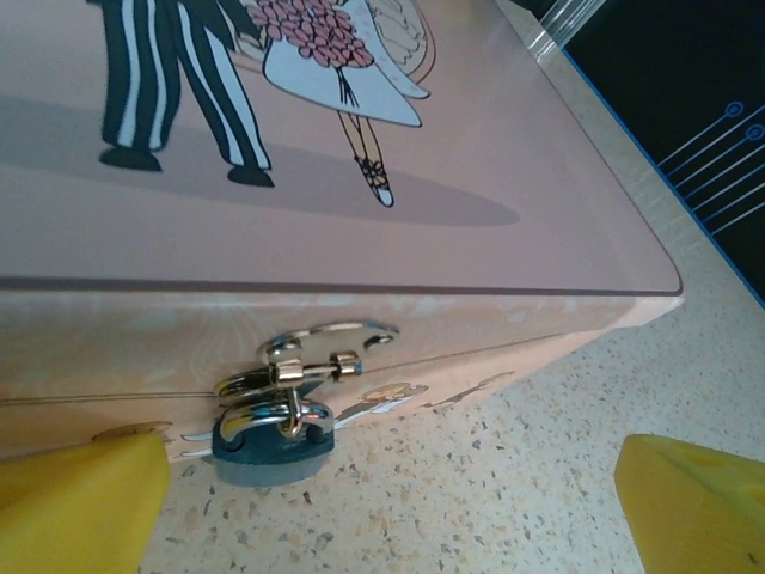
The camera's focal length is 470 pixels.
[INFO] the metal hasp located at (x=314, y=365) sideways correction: Left by 1.3 centimetres.
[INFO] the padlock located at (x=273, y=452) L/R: Left.
